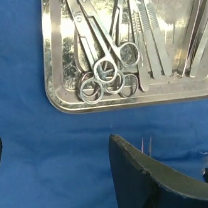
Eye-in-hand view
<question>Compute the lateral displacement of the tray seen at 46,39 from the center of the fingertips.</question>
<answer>Left 14 millimetres.</answer>
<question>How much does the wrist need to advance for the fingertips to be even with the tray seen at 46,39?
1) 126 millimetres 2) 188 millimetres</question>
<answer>1) 126 millimetres</answer>
